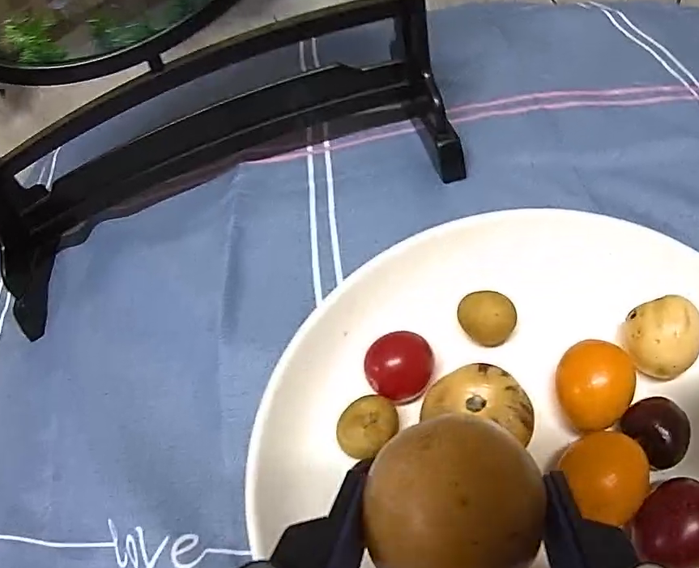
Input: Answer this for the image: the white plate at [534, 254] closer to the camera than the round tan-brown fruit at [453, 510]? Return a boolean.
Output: False
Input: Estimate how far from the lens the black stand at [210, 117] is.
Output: 13.3 inches
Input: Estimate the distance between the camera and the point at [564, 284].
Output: 9.1 inches
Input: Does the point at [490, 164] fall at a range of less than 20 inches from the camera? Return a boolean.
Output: True
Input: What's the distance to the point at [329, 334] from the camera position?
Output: 9.0 inches
